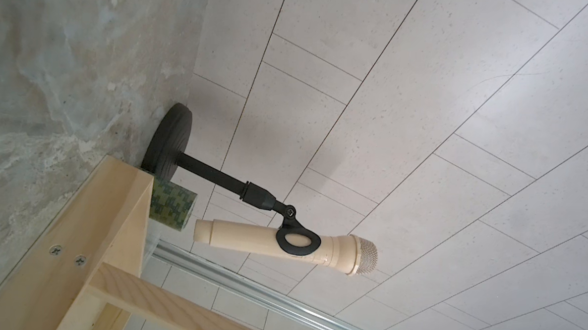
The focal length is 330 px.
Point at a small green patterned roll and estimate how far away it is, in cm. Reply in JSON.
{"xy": [172, 199], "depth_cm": 31.2}
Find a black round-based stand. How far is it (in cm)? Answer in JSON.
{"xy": [172, 135], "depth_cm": 34.9}
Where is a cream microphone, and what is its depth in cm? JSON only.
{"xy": [347, 253], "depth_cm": 40.8}
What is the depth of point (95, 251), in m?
0.203
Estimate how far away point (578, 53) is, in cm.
33.9
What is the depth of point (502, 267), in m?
0.564
